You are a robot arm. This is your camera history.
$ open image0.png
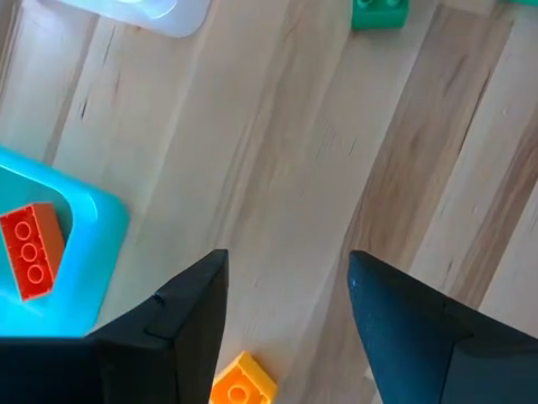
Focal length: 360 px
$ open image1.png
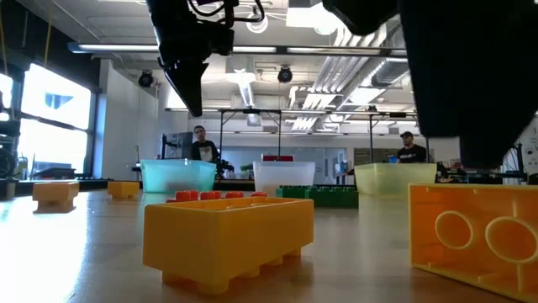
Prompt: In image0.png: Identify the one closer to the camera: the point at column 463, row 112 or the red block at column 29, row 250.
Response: The point at column 463, row 112

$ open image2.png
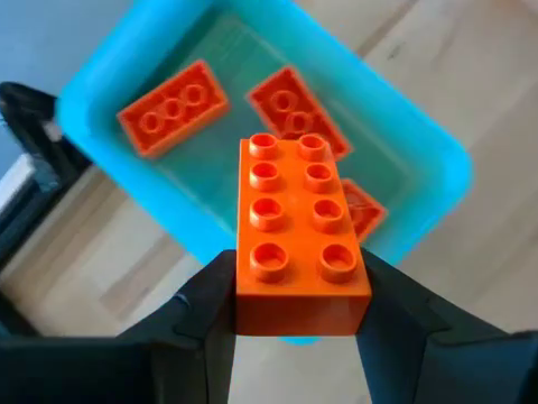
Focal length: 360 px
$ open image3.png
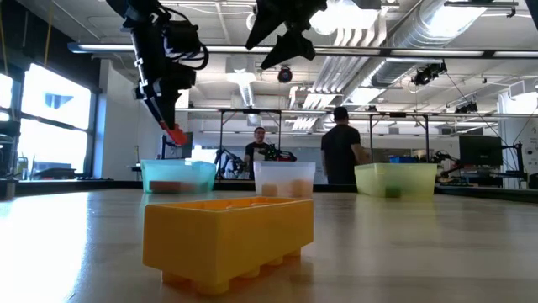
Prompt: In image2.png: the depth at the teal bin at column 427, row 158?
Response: Approx. 20.5 cm

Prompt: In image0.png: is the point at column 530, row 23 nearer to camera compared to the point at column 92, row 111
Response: Yes

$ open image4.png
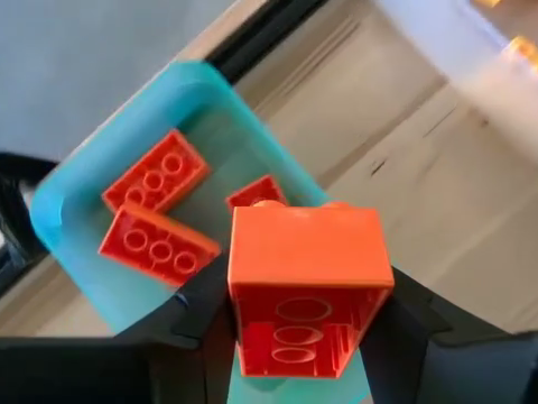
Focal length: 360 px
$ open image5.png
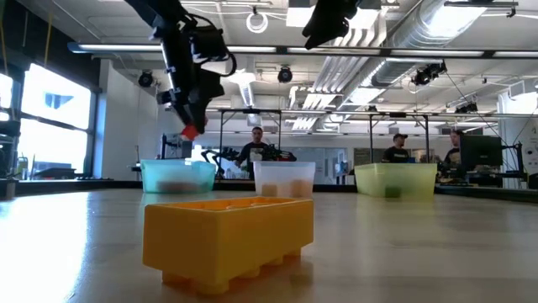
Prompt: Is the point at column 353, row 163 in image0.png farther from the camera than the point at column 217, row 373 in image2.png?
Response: Yes

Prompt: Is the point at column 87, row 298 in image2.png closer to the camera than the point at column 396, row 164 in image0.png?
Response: No

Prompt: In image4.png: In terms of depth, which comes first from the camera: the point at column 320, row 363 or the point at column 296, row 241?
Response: The point at column 296, row 241

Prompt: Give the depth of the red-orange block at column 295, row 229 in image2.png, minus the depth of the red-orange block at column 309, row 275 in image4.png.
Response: 2.5 cm

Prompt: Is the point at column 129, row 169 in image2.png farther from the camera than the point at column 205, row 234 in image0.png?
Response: No

